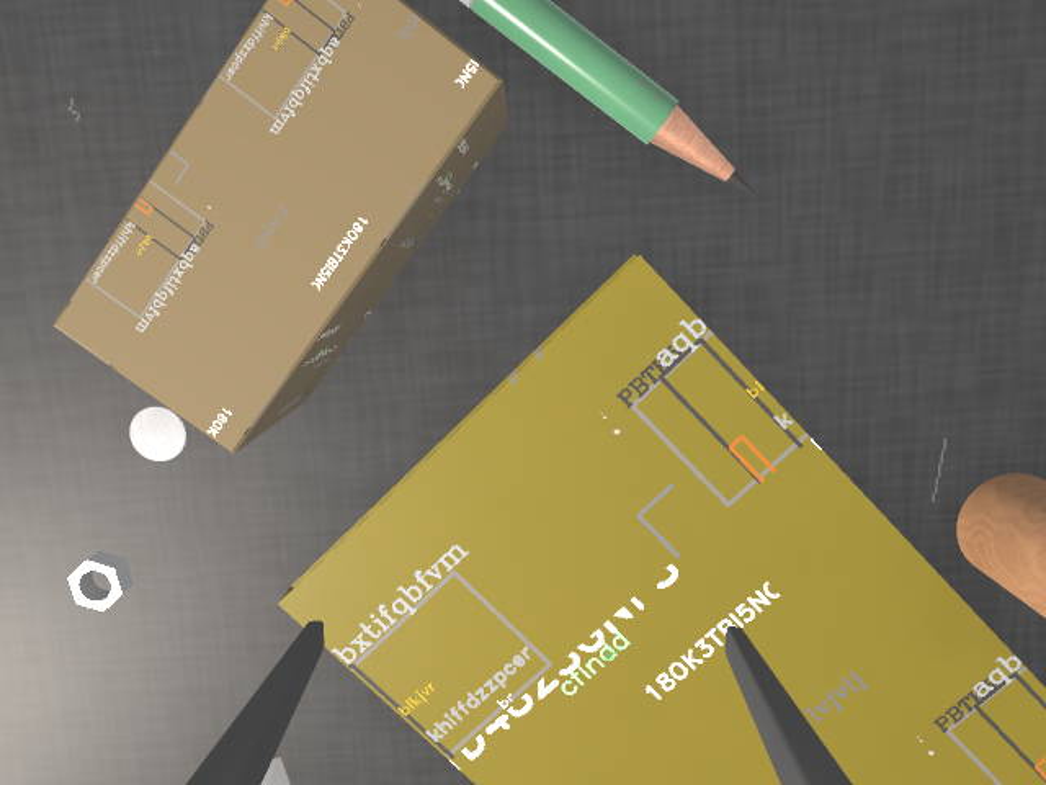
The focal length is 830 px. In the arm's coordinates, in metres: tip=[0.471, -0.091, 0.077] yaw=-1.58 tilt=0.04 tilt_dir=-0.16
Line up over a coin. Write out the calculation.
Coin: pixel (159, 434)
Spot straight below the gripper: (525, 485)
Offset right in the image ≈ -0.119 m
Offset up in the image ≈ 0.013 m
Image right, in the arm's axes = (cos(yaw), sin(yaw)) = (cos(-1.58), sin(-1.58)) = (-0.009, -1.000)
Image up, in the arm's axes = (-sin(yaw), cos(yaw)) = (1.000, -0.009)
Move = offset right × image right + offset up × image up = -0.119 × (-0.009, -1.000) + 0.013 × (1.000, -0.009) = (0.014, 0.119) m
Goal = tip + move = (0.471, -0.091) + (0.014, 0.119) = (0.485, 0.028) m
Distance to move = √(0.014² + 0.119²) = 0.120 m
Lined up before the move (within 0.02 m)? 0.120 ≥ 0.02, so no
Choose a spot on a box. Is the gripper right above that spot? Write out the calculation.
Box: pixel (286, 210)
Spot straight below the gripper: (525, 485)
Offset right in the image ≈ -0.056 m
Offset up in the image ≈ 0.082 m
Image right, in the arm's axes = (cos(yaw), sin(yaw)) = (cos(-1.58), sin(-1.58)) = (-0.009, -1.000)
Image up, in the arm's axes = (-sin(yaw), cos(yaw)) = (1.000, -0.009)
Move = offset right × image right + offset up × image up = -0.056 × (-0.009, -1.000) + 0.082 × (1.000, -0.009) = (0.083, 0.055) m
Goal = tip + move = (0.471, -0.091) + (0.083, 0.055) = (0.554, -0.036) m
Distance to move = √(0.083² + 0.055²) = 0.100 m
Lined up (within 0.02 m)? 0.100 ≥ 0.02, so no
